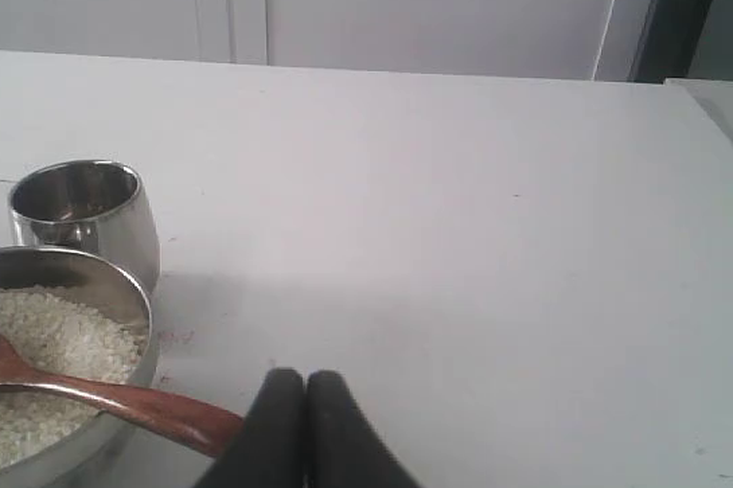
**Suppose the planner flips the frame vertically. Which side, left or right, holds the bowl at <74, 260>?**
Left

**If a curtain were drawn across the photo starting from the right edge, would the bowl at <74, 260> be hidden before the centre is?**
No

